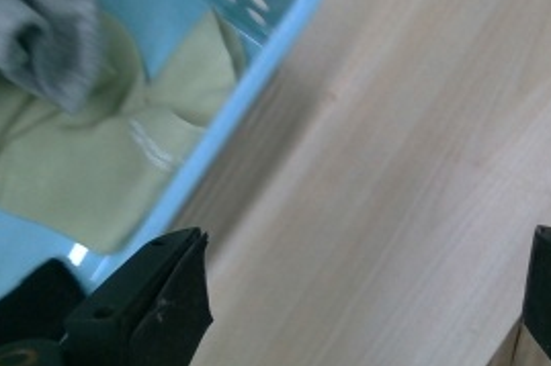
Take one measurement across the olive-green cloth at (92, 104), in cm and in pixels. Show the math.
Physical size: about 9.0 cm
Edges: (44, 223), (123, 30)
Apparent size = sqrt((123 - 44)^2 + (223 - 30)^2) = 209 px
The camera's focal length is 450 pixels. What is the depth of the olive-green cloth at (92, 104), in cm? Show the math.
Distance from the camera = focal length * physical size / apparent size = 450 * 9.0 / 209 = 19.4 cm
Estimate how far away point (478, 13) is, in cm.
22.0
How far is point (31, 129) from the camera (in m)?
0.186
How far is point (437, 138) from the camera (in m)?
0.223
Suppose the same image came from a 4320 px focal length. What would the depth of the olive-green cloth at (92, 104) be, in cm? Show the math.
Distance from the camera = focal length * physical size / apparent size = 4320 * 9.0 / 209 = 186.0 cm
